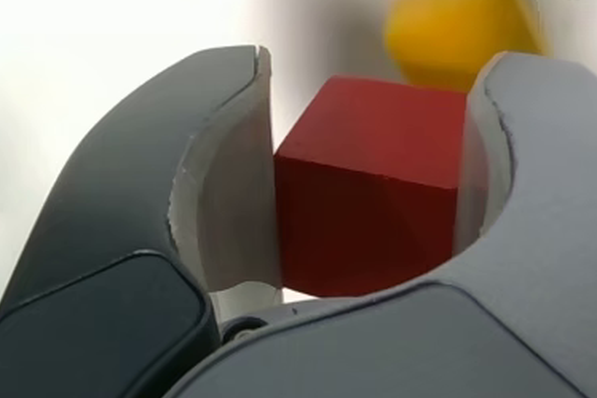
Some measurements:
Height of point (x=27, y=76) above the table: 0.0 inches
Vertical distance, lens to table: 8.7 inches
